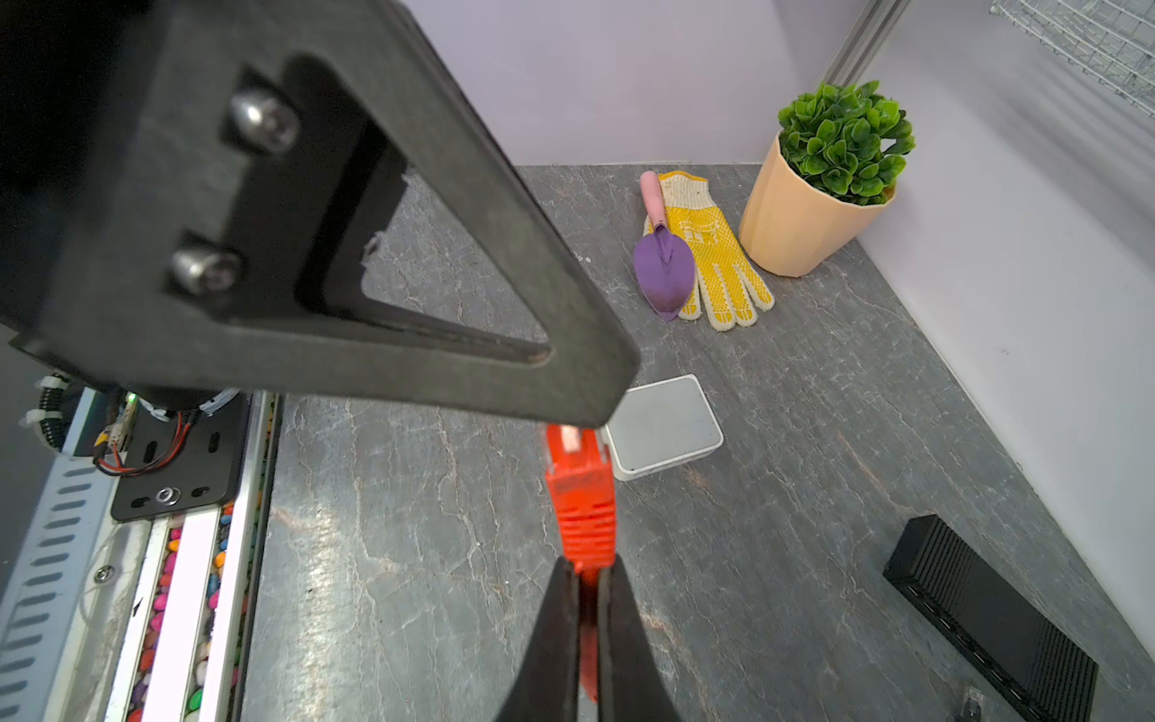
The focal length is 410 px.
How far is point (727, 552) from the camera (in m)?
0.339
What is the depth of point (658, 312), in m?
0.453
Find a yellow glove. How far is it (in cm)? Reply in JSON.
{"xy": [728, 277], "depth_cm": 49.0}
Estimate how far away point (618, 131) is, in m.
0.579
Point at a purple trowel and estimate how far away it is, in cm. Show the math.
Location: (663, 257)
Endpoints: (634, 257), (679, 236)
Size in pixels = √((679 − 634)² + (257 − 236)²) = 50 px
Physical size ≈ 6.1 cm
Distance = focal length × physical size / size in pixels = 410 × 6.1 / 50 = 50.0 cm
